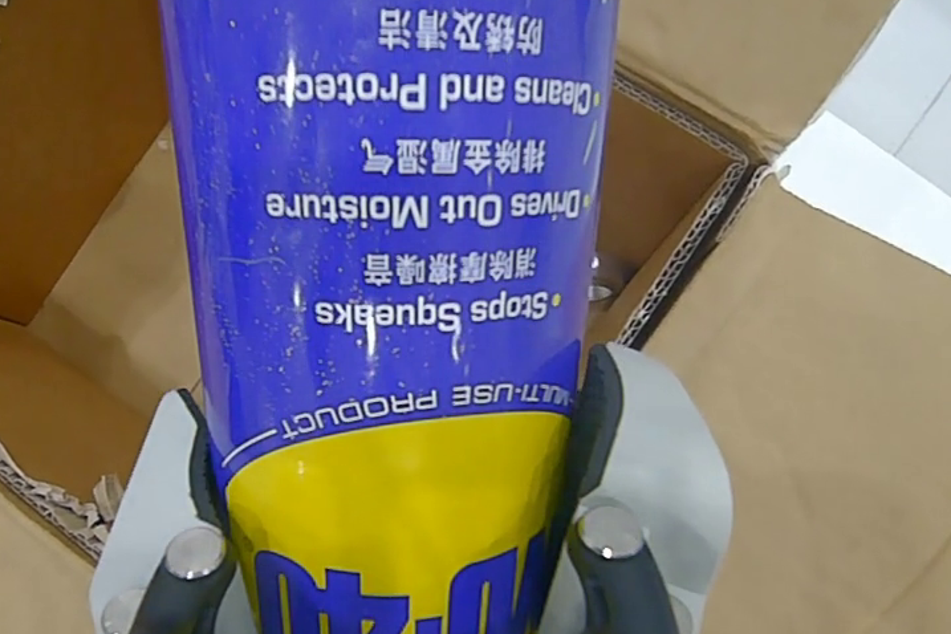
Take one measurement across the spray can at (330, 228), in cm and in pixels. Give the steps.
Physical span ≈ 5.6 cm
Opposite edges: (183, 228), (594, 228)
Span in pixels = 594 - 183 = 411 px
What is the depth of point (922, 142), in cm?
89.7
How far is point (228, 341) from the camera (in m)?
0.087
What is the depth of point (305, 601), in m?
0.095
